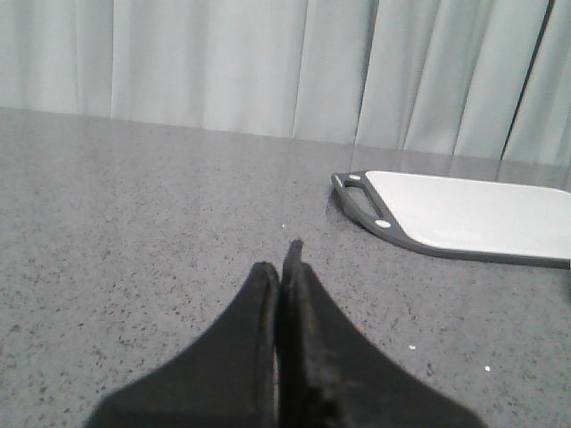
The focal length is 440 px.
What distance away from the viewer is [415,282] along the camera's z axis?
0.345m

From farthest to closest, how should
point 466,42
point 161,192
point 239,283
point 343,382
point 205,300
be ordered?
point 466,42, point 161,192, point 239,283, point 205,300, point 343,382

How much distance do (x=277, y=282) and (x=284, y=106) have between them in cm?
67.5

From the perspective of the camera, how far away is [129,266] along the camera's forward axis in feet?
1.051

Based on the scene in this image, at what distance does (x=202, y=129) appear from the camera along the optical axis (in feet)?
2.532

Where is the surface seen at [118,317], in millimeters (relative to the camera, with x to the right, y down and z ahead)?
(-101, 74, 264)

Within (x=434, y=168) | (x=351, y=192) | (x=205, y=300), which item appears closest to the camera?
(x=205, y=300)

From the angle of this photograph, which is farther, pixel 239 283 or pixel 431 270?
pixel 431 270

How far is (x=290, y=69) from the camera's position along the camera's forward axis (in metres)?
0.745

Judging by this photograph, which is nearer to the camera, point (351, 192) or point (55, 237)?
point (55, 237)

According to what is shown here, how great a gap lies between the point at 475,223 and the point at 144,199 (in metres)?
0.345

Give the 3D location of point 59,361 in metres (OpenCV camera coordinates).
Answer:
(-0.116, 0.086, 0.226)

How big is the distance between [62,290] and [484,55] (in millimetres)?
743

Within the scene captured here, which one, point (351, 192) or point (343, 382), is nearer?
point (343, 382)

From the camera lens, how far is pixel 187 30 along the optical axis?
71.7 centimetres

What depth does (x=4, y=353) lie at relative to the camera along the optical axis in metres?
0.227

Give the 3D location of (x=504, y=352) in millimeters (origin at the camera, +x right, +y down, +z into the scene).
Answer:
(136, 99, 274)

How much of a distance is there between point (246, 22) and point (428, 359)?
2.003 feet

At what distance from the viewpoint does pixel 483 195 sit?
0.568m

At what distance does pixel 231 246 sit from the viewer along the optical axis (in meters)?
0.367

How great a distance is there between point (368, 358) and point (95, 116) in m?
0.784

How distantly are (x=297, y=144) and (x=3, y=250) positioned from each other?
503 mm

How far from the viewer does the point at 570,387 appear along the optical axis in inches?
9.86
